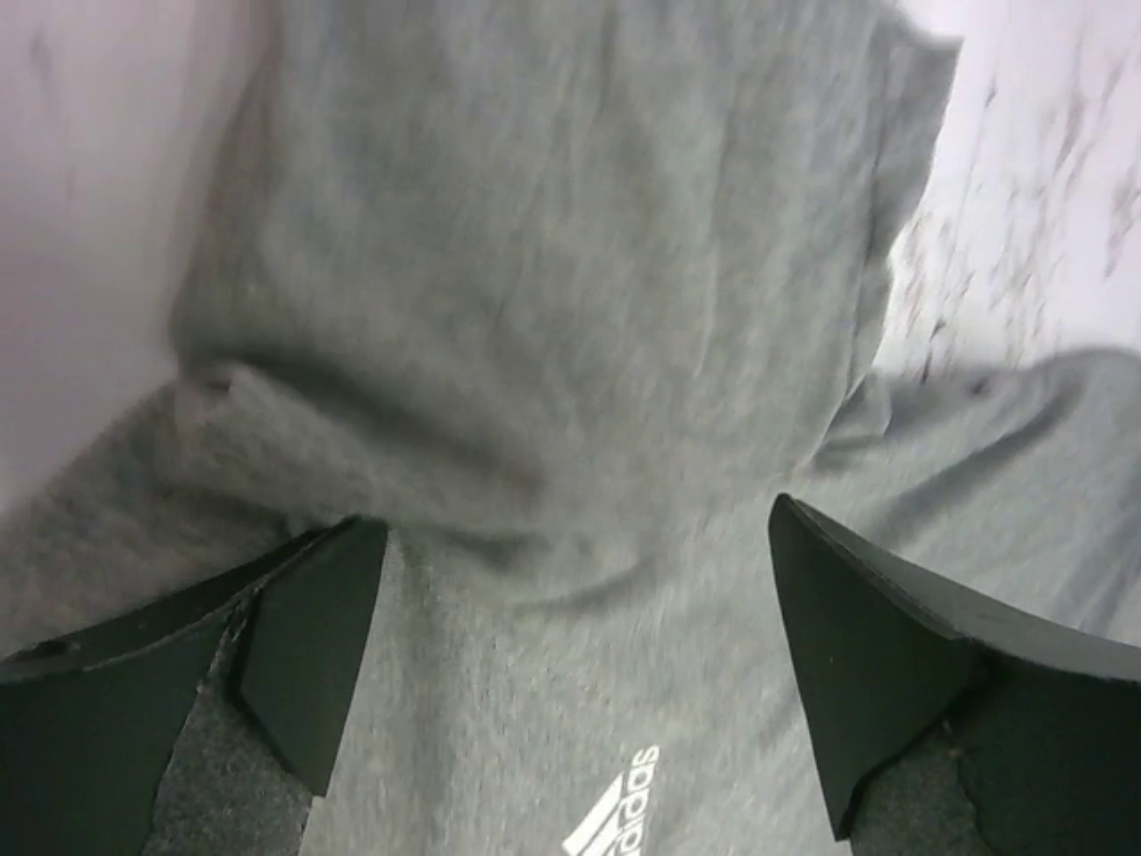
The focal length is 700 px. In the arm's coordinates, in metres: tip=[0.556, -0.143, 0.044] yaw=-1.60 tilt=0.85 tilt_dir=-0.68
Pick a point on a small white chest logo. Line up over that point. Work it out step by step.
Small white chest logo: at (612, 830)
Going straight down, the gripper lands at: (520, 490)
Gap right in the image ≈ 0.036 m
Gap up in the image ≈ -0.126 m
Image right, in the arm's axes = (cos(yaw), sin(yaw)) = (cos(-1.60), sin(-1.60)) = (-0.029, -1.000)
Image up, in the arm's axes = (-sin(yaw), cos(yaw)) = (1.000, -0.029)
Move = gap right × image right + gap up × image up = 0.036 × (-0.029, -1.000) + (-0.126) × (1.000, -0.029) = (-0.127, -0.032) m
New position = tip + move = (0.556, -0.143) + (-0.127, -0.032) = (0.429, -0.175) m
Distance to move = √((-0.127)² + (-0.032)²) = 0.131 m
Lined up before moving (within 0.02 m)? 0.131 ≥ 0.02, so no
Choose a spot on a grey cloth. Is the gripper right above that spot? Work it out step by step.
Grey cloth: at (532, 298)
Going straight down, the gripper lands at: (520, 490)
Gap right in the image ≈ 0.006 m
Gap up in the image ≈ 0.045 m
Image right, in the arm's axes = (cos(yaw), sin(yaw)) = (cos(-1.60), sin(-1.60)) = (-0.029, -1.000)
Image up, in the arm's axes = (-sin(yaw), cos(yaw)) = (1.000, -0.029)
Move = gap right × image right + gap up × image up = 0.006 × (-0.029, -1.000) + 0.045 × (1.000, -0.029) = (0.045, -0.007) m
New position = tip + move = (0.556, -0.143) + (0.045, -0.007) = (0.601, -0.150) m
Distance to move = √(0.045² + (-0.007)²) = 0.046 m
Lined up (within 0.02 m)? 0.046 ≥ 0.02, so no
